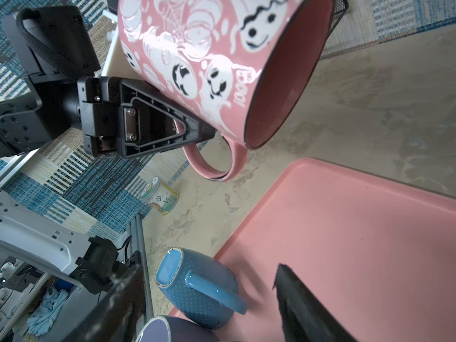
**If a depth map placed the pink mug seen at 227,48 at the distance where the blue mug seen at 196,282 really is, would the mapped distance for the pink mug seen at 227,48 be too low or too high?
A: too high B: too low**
A

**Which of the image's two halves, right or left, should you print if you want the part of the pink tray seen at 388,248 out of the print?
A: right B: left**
B

